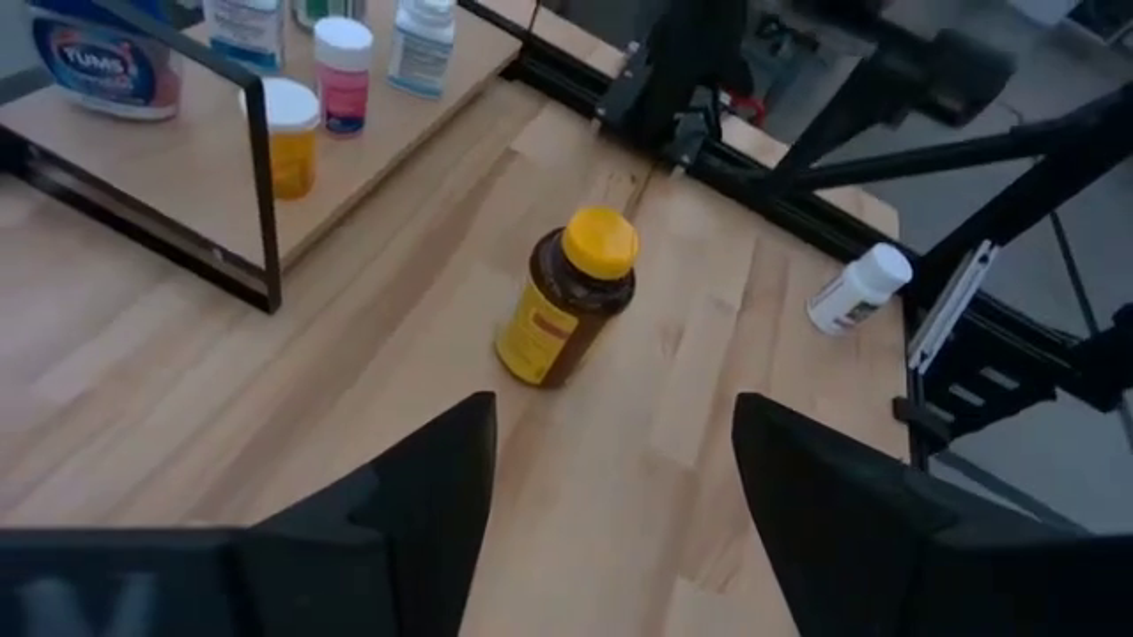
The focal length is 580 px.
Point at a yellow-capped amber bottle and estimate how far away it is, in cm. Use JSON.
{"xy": [576, 294], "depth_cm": 34.7}
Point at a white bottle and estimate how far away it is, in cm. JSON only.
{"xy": [871, 280], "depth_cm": 53.2}
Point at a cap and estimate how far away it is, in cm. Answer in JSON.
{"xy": [599, 236], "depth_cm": 34.3}
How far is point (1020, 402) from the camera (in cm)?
69.4
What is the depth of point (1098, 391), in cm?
66.8
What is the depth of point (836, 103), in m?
0.259
